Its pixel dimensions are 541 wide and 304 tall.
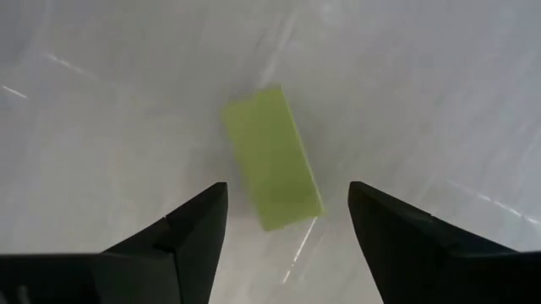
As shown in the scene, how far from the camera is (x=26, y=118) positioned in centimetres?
14.3

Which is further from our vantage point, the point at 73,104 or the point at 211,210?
the point at 73,104

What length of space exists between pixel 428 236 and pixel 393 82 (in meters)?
0.088

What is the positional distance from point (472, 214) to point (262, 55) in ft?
0.424

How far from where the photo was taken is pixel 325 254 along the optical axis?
0.139 metres

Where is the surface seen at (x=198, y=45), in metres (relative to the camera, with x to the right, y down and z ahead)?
(-0.035, -0.052, 0.135)

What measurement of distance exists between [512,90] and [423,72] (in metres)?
0.043

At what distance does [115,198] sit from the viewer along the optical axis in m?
0.143

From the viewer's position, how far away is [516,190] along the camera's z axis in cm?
13.2

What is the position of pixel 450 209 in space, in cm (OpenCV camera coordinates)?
(9.0, 2.9, 13.4)

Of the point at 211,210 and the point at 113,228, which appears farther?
the point at 113,228

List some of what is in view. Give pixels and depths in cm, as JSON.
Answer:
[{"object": "yellow-green block", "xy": [272, 158], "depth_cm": 12.1}]

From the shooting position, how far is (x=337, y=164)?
136 mm

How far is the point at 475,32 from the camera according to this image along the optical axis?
0.128 meters

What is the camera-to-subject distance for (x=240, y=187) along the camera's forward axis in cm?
13.8

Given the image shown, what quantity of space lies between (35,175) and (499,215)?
0.238 meters

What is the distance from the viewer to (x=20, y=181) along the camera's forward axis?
0.145 metres

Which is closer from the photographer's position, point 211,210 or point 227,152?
point 211,210
